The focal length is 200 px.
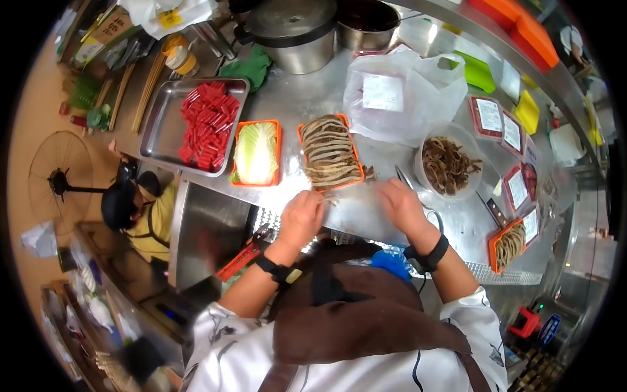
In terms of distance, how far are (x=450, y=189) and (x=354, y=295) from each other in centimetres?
29.7

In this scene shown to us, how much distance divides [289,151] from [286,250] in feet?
0.81

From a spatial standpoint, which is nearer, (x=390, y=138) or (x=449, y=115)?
(x=449, y=115)

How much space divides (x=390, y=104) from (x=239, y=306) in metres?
0.53

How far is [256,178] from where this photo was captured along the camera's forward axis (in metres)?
0.46

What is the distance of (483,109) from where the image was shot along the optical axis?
1.369 ft

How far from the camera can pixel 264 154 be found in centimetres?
45.2

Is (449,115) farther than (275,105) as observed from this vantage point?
No

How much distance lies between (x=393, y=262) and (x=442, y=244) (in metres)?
0.13

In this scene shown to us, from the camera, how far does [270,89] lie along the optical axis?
50.7 centimetres

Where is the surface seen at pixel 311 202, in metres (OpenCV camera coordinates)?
(-0.004, 0.011, 0.374)

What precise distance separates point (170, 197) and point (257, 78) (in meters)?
0.69

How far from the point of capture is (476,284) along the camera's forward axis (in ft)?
0.90

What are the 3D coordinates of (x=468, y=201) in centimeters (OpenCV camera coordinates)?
(42.5, 2.0, 43.3)

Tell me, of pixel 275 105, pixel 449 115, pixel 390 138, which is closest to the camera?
pixel 449 115

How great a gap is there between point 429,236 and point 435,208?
0.16 meters

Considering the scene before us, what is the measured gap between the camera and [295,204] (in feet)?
1.27

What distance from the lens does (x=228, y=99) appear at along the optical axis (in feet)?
1.61

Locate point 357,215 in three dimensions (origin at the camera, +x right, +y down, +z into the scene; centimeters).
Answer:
(10.3, 4.6, 47.1)

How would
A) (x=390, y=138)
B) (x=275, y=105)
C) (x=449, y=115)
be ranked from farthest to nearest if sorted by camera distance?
(x=275, y=105) → (x=390, y=138) → (x=449, y=115)

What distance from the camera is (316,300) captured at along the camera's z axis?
260 mm

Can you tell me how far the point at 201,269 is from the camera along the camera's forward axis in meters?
0.82
